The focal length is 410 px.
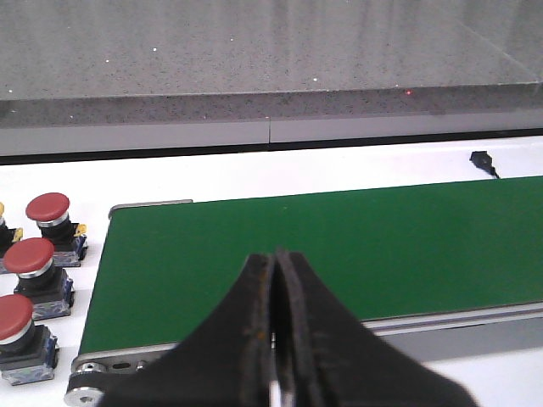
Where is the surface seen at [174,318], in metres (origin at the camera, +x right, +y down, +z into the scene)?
(-0.073, 0.099, 0.311)

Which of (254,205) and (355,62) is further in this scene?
(355,62)

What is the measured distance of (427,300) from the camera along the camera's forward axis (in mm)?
327

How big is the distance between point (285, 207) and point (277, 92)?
19.4 centimetres

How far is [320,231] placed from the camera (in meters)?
0.38

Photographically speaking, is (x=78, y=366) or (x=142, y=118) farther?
(x=142, y=118)

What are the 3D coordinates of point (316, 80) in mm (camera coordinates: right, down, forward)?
(60, -140, 564)

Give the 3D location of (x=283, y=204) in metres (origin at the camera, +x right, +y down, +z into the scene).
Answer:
(0.011, 0.020, 0.411)

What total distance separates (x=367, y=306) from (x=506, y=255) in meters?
0.14

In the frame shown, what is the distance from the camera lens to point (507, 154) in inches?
23.62

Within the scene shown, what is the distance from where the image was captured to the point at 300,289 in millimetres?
94

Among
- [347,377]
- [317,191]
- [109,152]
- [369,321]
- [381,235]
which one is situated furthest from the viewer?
[109,152]

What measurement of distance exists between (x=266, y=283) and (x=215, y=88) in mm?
475

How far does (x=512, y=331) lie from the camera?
15.00 inches

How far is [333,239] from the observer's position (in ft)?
1.23

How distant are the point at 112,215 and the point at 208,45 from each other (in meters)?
0.36

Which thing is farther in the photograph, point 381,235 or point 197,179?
point 197,179

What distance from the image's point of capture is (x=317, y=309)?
0.278 ft

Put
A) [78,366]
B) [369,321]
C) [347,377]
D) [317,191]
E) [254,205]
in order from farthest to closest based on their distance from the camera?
[317,191], [254,205], [369,321], [78,366], [347,377]

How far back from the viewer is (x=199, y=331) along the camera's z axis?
2.92 inches

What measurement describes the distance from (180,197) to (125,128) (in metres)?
0.13

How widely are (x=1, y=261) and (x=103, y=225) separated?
0.339 ft

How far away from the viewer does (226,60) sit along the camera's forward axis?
0.61 meters
